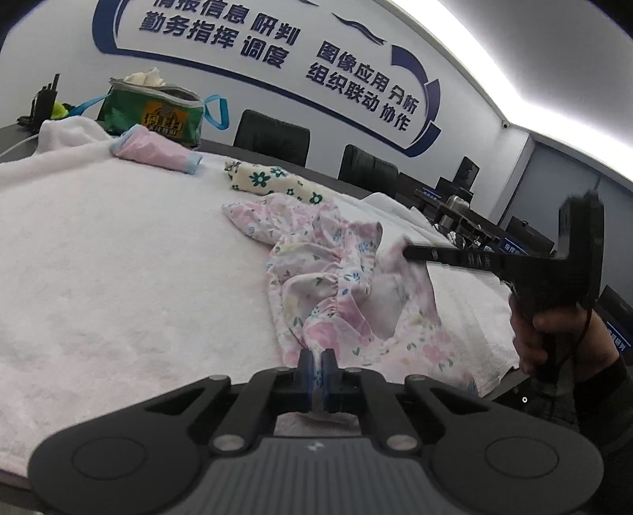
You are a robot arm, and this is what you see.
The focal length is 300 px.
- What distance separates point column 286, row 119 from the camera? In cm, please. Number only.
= 244.8
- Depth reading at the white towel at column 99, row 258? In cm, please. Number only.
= 18.3
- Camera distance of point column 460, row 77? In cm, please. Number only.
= 273.3
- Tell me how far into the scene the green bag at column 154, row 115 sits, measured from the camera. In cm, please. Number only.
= 56.0
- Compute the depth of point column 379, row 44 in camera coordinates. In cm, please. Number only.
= 223.2
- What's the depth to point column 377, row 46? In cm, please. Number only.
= 223.1
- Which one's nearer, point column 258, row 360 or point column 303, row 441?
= point column 303, row 441
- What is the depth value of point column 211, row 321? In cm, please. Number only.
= 18.6
